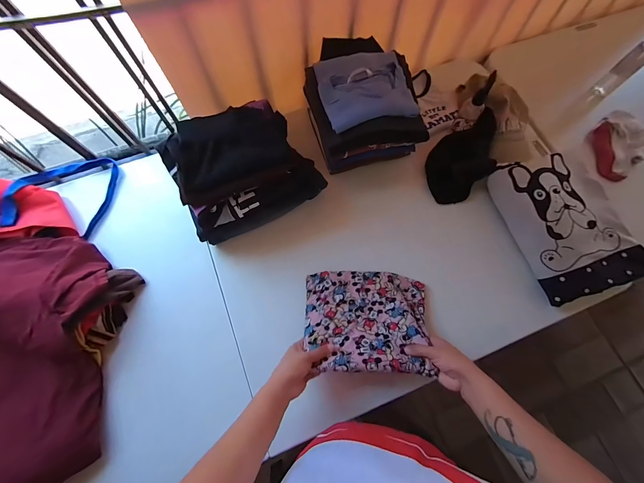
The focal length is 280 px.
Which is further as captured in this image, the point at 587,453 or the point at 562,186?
the point at 587,453

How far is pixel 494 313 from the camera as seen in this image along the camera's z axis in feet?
2.33

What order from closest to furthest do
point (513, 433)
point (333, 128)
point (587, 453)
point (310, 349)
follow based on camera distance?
1. point (513, 433)
2. point (310, 349)
3. point (333, 128)
4. point (587, 453)

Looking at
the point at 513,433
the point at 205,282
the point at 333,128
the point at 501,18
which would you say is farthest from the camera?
the point at 501,18

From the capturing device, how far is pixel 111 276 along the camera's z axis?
591mm

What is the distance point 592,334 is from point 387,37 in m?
1.51

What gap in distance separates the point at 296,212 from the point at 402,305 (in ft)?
1.40

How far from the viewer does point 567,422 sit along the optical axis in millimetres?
1203

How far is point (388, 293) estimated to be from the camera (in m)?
0.60

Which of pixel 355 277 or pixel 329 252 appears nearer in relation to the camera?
pixel 355 277

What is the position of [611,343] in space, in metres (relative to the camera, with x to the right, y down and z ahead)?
(1.283, 0.452, 1.247)

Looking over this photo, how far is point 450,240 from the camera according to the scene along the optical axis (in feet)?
2.51

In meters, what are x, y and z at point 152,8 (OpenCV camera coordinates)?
(-0.287, -0.394, 0.476)

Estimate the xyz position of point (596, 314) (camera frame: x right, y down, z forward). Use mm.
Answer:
(1214, 323, 1245)

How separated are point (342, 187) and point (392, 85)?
0.31 m

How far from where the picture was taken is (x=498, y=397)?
0.42 metres

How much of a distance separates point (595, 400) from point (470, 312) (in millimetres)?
1062

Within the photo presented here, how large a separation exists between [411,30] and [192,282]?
2.757 ft

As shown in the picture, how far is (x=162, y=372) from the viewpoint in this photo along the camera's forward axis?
660 millimetres

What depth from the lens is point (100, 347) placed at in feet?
1.86

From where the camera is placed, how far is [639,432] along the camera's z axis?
1191mm

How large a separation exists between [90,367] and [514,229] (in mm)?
965

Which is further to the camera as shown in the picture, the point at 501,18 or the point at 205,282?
the point at 501,18
